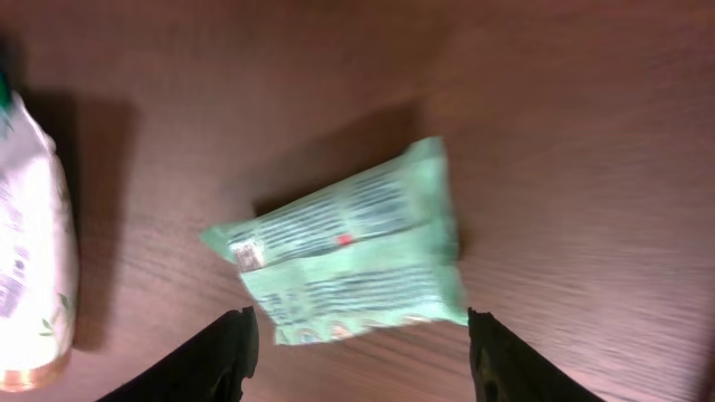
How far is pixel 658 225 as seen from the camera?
0.462 feet

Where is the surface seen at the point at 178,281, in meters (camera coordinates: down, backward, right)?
(0.054, -0.238, -0.116)

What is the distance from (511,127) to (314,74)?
0.089 meters

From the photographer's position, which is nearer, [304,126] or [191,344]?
[191,344]

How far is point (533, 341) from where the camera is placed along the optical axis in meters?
0.171

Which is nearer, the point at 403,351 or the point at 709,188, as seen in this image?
the point at 709,188

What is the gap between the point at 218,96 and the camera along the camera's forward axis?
187 mm

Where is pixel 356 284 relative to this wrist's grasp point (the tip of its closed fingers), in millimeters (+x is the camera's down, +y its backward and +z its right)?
(2, -64, 1)

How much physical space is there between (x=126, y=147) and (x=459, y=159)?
193 mm

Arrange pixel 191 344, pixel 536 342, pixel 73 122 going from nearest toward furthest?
pixel 191 344, pixel 536 342, pixel 73 122

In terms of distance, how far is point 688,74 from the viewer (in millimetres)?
125

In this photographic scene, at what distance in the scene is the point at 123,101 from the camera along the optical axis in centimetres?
20.7

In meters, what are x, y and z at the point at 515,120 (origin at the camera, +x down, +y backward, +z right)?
(-0.032, -0.146, 0.065)

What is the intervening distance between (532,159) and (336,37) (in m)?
0.098

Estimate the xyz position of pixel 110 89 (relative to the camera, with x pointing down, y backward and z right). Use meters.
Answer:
(-0.064, -0.208, -0.141)

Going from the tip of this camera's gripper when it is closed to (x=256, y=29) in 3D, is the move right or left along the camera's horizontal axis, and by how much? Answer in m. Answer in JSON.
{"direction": "left", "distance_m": 0.046}

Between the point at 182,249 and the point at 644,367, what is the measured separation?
250mm

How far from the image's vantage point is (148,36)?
0.189m

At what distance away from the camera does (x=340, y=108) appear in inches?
6.60

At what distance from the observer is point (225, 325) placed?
0.272 ft

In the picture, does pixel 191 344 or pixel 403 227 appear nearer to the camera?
pixel 191 344

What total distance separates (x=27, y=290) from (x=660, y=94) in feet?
1.180

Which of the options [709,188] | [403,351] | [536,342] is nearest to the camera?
[709,188]

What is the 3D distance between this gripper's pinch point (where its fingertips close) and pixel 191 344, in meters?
0.040

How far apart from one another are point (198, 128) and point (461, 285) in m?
0.160

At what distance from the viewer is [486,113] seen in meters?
0.149

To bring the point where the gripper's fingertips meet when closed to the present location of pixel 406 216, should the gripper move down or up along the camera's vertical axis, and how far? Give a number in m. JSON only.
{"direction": "up", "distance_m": 0.028}
